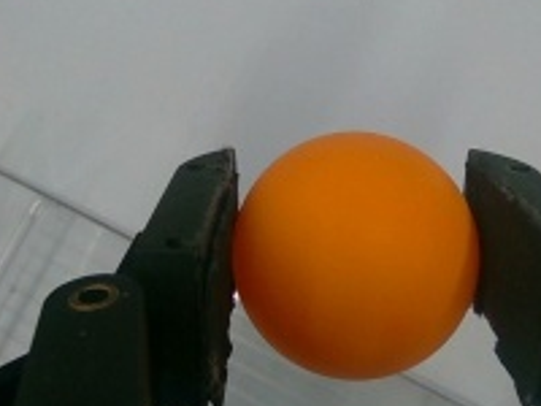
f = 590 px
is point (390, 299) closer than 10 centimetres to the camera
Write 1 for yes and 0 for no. 1
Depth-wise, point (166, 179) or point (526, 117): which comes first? Point (526, 117)
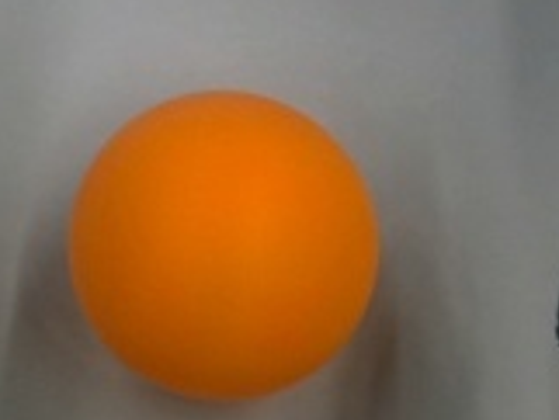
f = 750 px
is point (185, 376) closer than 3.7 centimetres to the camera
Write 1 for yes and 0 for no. 0
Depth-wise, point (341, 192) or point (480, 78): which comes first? Point (341, 192)
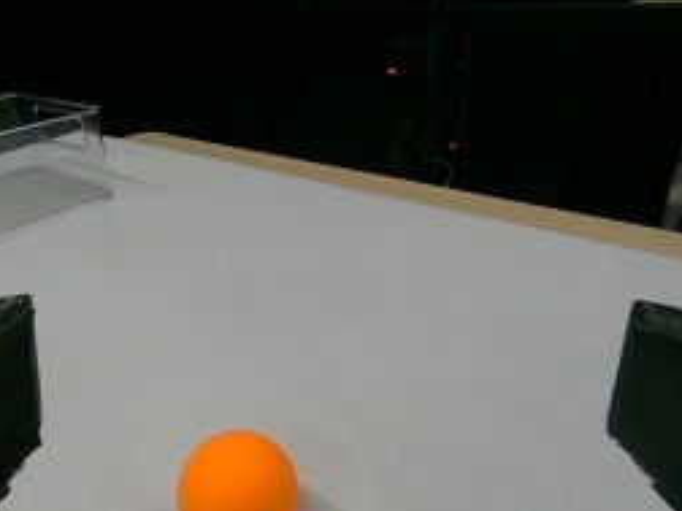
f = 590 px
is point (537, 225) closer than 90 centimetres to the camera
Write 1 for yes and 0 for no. 1
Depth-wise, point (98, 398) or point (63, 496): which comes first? Point (63, 496)
